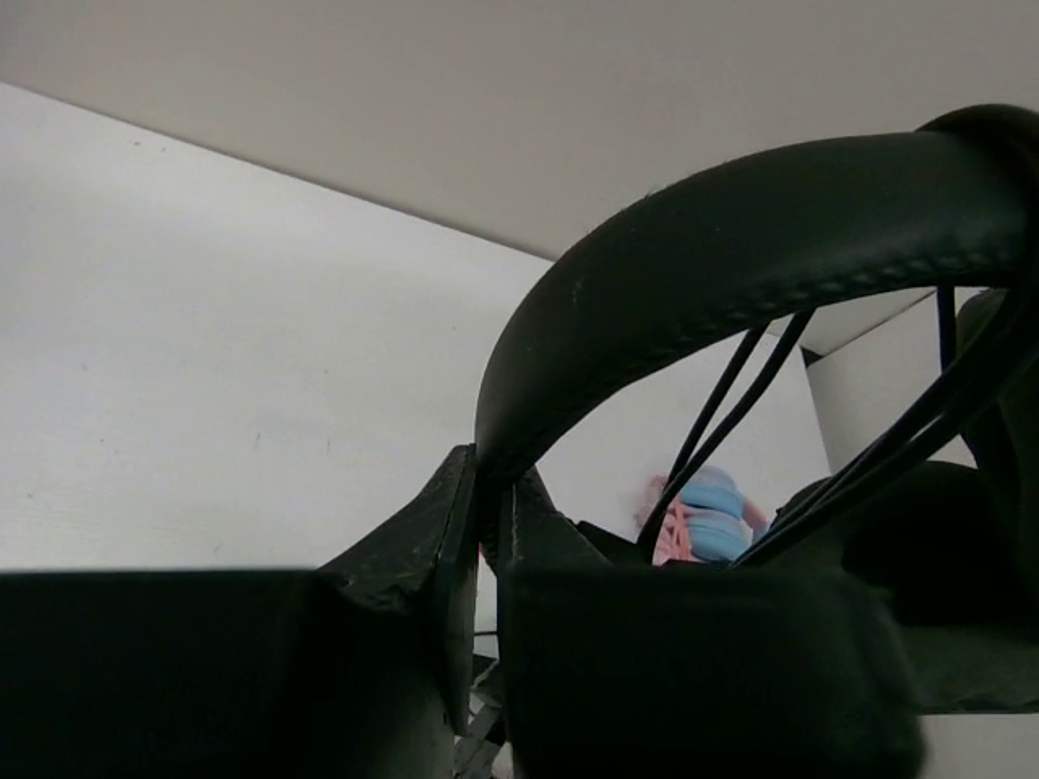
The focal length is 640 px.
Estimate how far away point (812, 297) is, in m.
0.085
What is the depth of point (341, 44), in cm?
57.6
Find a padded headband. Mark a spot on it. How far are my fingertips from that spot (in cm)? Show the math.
Where the fingertips would meet: at (493, 466), depth ≈ 14.9 cm
Padded headband: at (767, 236), depth ≈ 8.7 cm
Forward = object depth − fingertip depth = 8.7 − 14.9 = -6.2 cm
Right of the fingertips ≈ 4.0 cm
Down from the fingertips ≈ -3.8 cm
Total distance = √(forward² + right² + down²) = √((-6.2)² + 4.0² + (-3.8)²) = 8.3 cm
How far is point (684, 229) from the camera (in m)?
0.094
